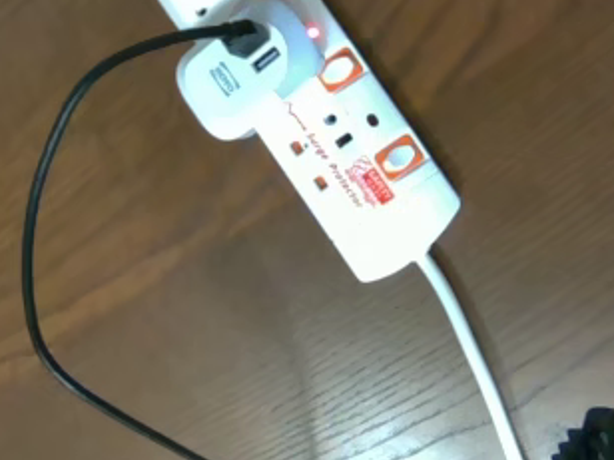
Pixel (140, 124) appears at a camera distance of 38.5 centimetres.
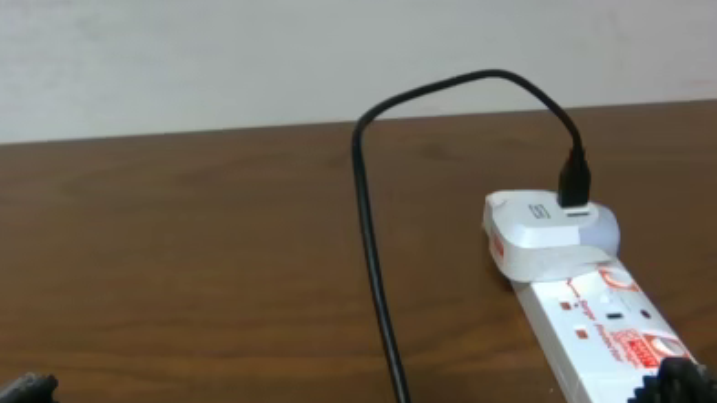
Pixel (657, 148) appears at a camera distance of 54.9 centimetres.
